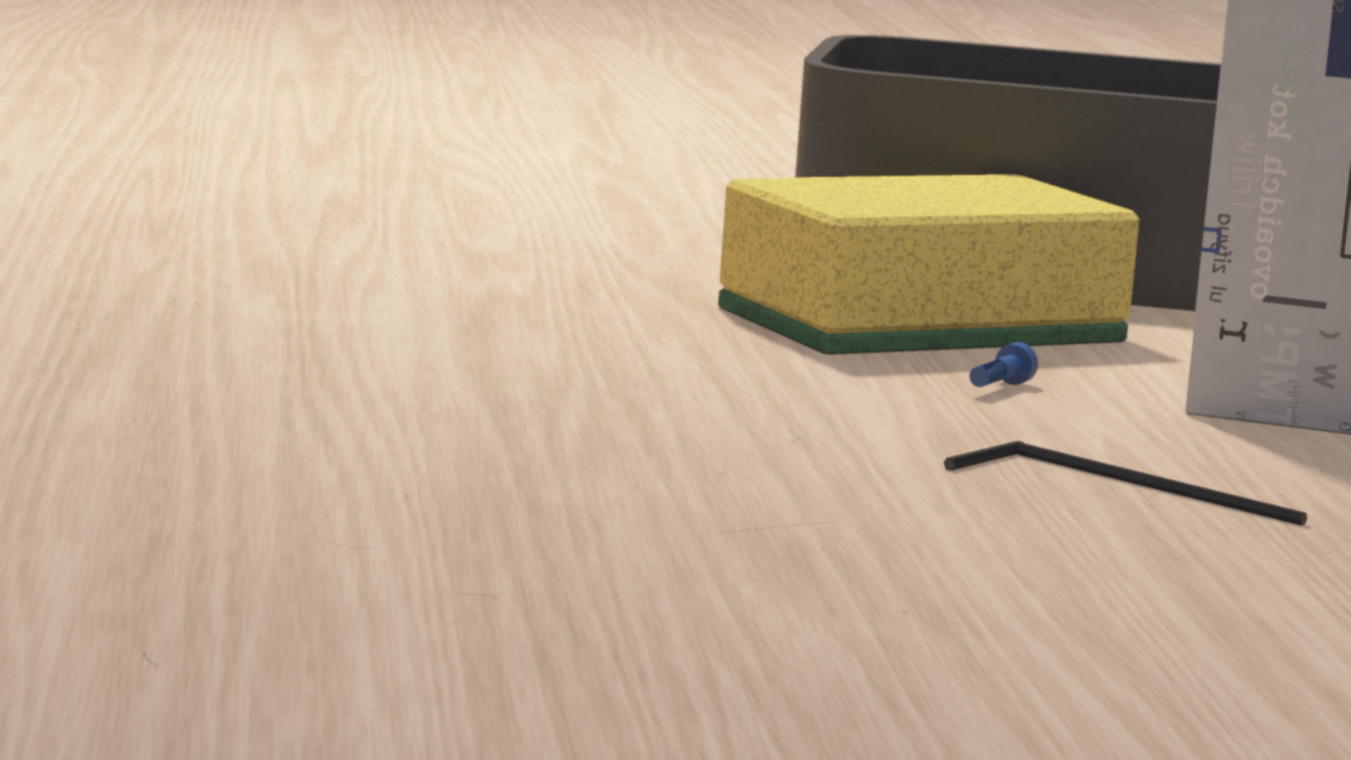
In three-dimensional space, how far apart are the hex key located at (1126, 477) and the sponge located at (925, 262)?
14.9 cm
Is the sponge located at (925, 262) or the hex key located at (1126, 477) the nearer one?
the hex key
What distance is there between the spot at (601, 203) and the bolt located at (1006, 366)?
29.1 cm
I'm trying to tell which is farther from the camera, the bolt located at (1006, 366) or the spot at (231, 55).
the spot at (231, 55)
how far away is the spot at (771, 297) from the camera in this shot
95.1 cm
